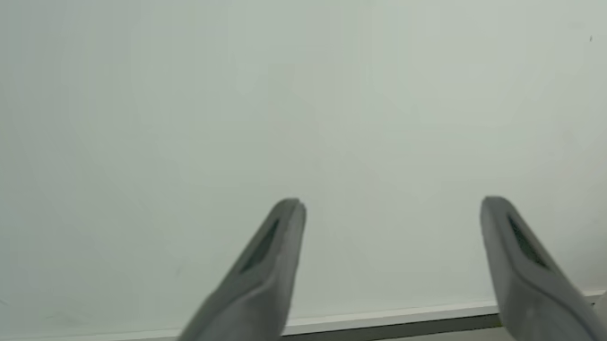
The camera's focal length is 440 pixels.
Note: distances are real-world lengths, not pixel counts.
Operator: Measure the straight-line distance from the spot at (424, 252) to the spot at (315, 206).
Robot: Approx. 226 millimeters.
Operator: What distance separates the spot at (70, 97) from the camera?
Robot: Approx. 590 millimeters.
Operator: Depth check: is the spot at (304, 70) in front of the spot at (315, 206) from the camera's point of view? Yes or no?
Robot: Yes.
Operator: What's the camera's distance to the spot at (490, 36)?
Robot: Approx. 599 millimeters.
